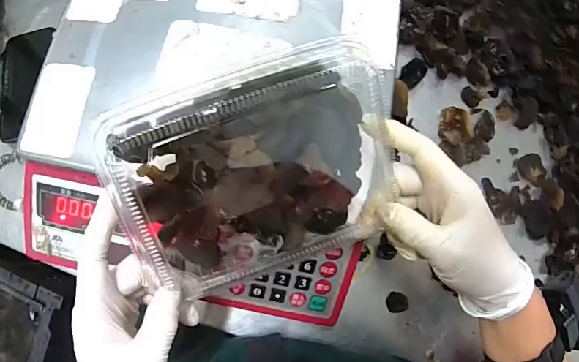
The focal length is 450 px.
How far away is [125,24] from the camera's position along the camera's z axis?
1.142ft

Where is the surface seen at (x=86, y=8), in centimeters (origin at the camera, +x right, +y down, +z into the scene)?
(-17.3, -15.5, 34.7)

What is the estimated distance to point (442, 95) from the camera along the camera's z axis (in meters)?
0.486

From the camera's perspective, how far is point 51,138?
0.322 meters

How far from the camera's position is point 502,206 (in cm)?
45.2

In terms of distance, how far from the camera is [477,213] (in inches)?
10.68

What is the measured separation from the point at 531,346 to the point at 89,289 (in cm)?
31.3

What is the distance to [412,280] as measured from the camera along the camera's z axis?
447 mm

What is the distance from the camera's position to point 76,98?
33.1 centimetres

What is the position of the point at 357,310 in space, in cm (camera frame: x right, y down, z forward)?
(6.9, 12.7, 43.1)

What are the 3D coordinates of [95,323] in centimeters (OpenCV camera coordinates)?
(-11.5, 8.5, 24.1)

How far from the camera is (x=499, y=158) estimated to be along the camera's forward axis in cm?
48.0

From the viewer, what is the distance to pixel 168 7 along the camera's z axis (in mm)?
355
